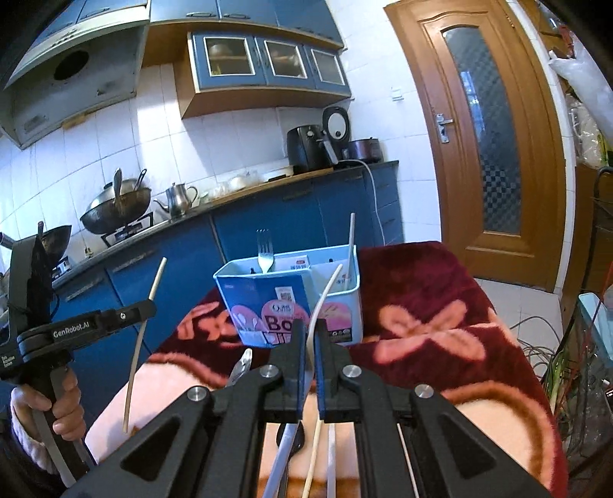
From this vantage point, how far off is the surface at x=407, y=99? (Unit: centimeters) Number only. 109.5
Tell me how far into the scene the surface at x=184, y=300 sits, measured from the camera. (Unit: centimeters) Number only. 67.5
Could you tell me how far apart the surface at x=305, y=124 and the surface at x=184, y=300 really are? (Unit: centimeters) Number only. 143.3
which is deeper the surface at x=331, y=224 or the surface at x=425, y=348 surface at x=331, y=224
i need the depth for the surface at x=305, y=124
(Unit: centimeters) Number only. 147.1
